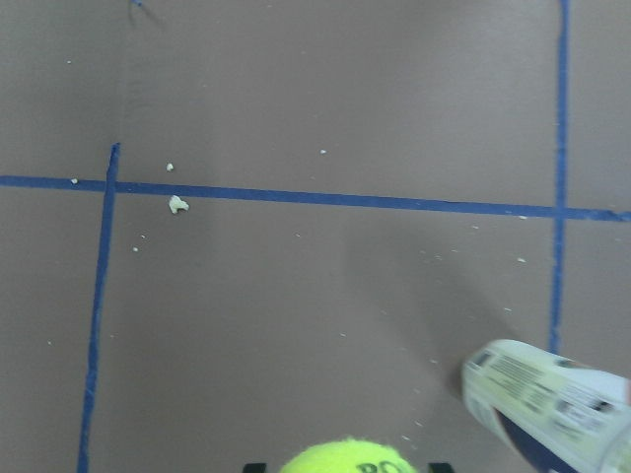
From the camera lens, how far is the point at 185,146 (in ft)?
1.40

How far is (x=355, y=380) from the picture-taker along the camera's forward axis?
422 mm

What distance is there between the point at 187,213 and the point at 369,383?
23.0 cm

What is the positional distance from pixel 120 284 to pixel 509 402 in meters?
0.34

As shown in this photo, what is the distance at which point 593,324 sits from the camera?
1.412 ft

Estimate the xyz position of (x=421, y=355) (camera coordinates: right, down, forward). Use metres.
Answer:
(0.097, 0.107, 0.420)

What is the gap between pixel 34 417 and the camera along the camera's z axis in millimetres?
406

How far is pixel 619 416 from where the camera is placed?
0.24 meters

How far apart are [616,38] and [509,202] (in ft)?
0.64

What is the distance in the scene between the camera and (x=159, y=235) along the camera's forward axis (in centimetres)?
42.3

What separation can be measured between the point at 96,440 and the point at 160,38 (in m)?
0.37

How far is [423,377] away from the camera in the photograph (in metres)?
0.42

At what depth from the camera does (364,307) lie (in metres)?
0.42

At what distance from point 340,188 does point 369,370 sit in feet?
0.56

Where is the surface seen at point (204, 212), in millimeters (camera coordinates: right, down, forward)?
(-103, -24, 424)

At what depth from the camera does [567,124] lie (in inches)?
17.22

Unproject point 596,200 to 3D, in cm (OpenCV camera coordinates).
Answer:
(26.7, -3.6, 43.3)

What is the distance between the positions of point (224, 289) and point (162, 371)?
0.09 meters
